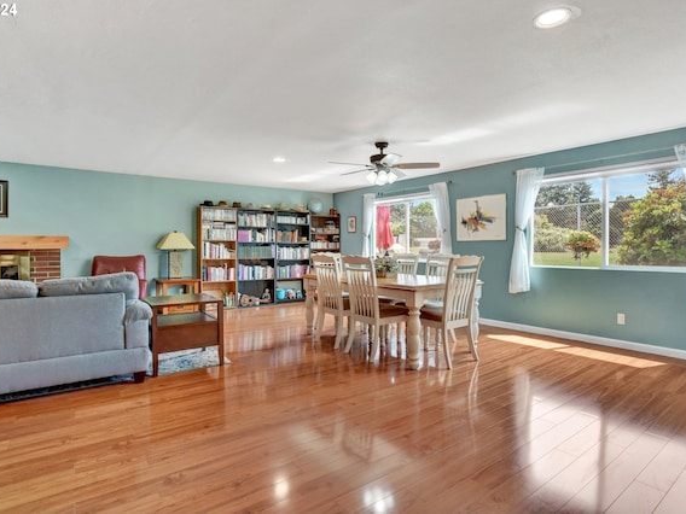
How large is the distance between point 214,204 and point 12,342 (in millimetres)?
4583

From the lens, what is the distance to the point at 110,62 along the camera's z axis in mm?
2496

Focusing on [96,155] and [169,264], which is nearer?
[96,155]

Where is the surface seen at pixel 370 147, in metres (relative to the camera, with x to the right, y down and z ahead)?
(0.32, -1.26, 4.54)

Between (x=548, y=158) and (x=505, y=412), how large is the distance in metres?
3.44

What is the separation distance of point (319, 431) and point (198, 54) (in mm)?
2354

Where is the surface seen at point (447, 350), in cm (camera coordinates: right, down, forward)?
(91, 81, 341)

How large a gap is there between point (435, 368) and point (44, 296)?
3.07 m

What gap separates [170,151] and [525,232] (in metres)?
4.49

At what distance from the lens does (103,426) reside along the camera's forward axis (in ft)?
7.75

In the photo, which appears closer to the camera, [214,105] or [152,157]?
[214,105]

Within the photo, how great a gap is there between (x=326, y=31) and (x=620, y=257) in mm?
3924

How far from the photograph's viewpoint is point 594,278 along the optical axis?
14.3 feet

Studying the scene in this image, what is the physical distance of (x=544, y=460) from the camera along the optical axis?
1957 millimetres

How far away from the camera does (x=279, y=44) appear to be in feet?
7.40

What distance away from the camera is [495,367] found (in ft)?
11.4

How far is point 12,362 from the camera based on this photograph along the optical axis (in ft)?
8.86

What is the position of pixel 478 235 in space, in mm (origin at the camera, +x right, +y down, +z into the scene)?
(1921, -298, 5540)

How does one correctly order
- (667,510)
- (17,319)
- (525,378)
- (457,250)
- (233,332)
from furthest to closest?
(457,250)
(233,332)
(525,378)
(17,319)
(667,510)

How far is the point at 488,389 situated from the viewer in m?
2.95

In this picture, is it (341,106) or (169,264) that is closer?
(341,106)

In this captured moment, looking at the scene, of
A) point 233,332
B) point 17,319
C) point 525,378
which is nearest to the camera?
point 17,319

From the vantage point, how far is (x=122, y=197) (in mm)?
6184
